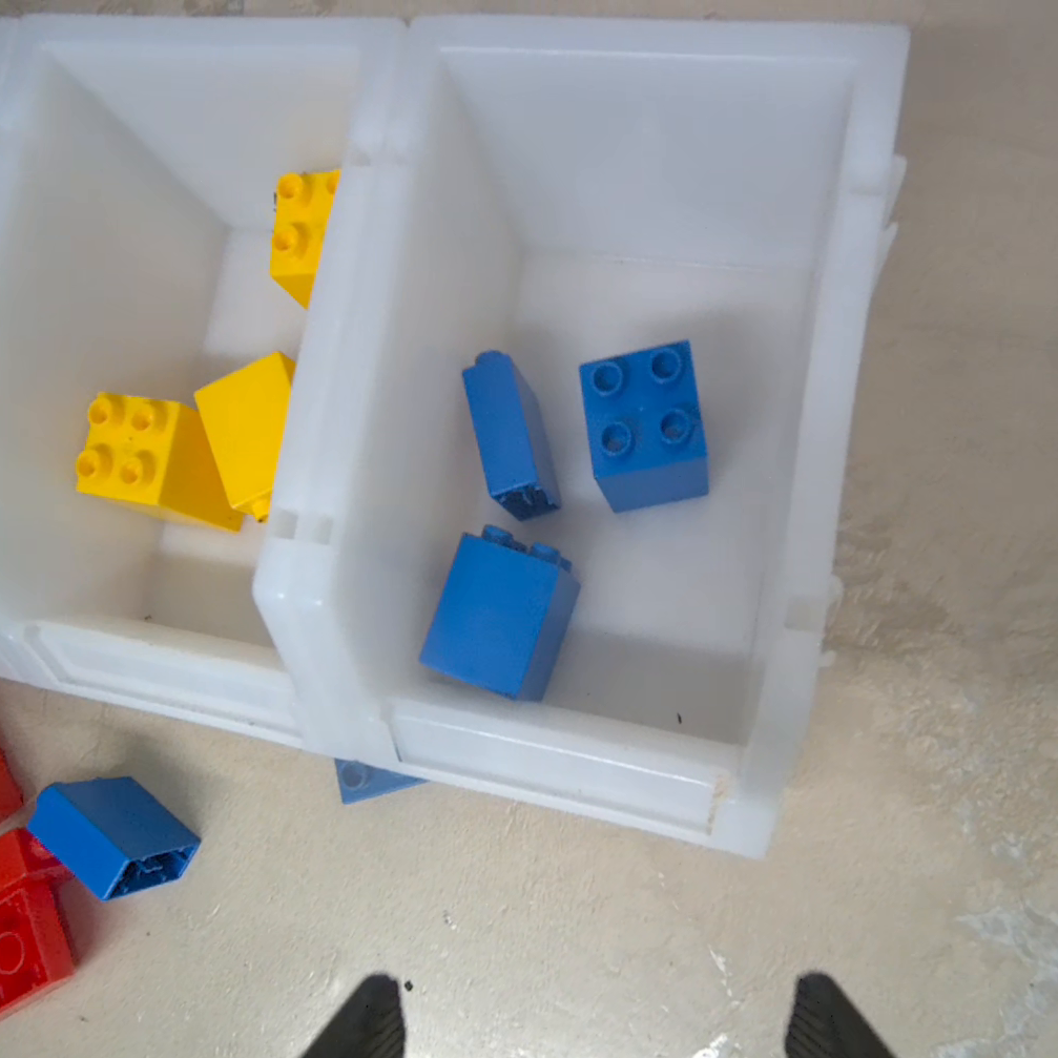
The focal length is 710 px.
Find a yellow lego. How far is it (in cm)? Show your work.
Pixel: (149, 465)
Edge pixels: (153, 513), (180, 403)
Size in pixels = sqrt((180 - 153)^2 + (513 - 403)^2) = 113 px
Physical size ≈ 3.4 cm
Depth = focal length * physical size / size in pixels = 710 * 3.4 / 113 = 21.4 cm
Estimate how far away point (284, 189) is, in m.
0.222
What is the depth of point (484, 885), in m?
0.233
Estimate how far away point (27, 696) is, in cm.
27.4
